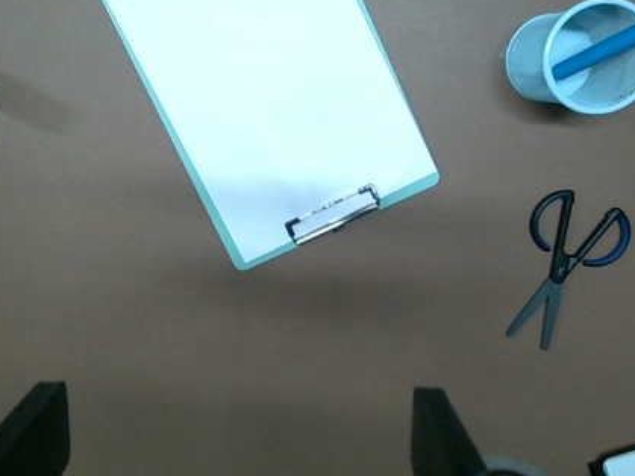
### Am I to the right of the clipboard located at (244, 26), meaning I should slide left? Answer yes or no.
Yes.

### How far forward, along the gripper's axis, is the clipboard located at (244, 26) from the tips of the jaws?
Approximately 41.4 cm.

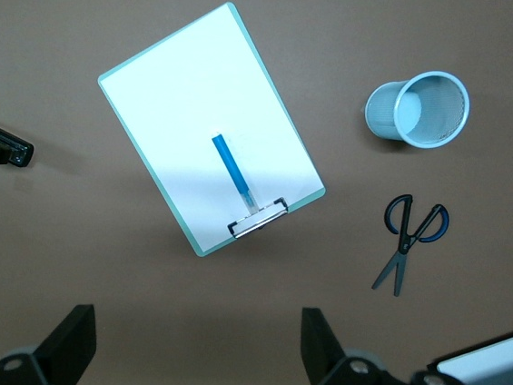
### Am I to the right of the clipboard located at (199, 86), meaning I should slide left? Answer yes or no.
Yes.

### How far forward, along the gripper's axis, is the clipboard located at (199, 86) from the tips of the jaws?
Approximately 36.5 cm.

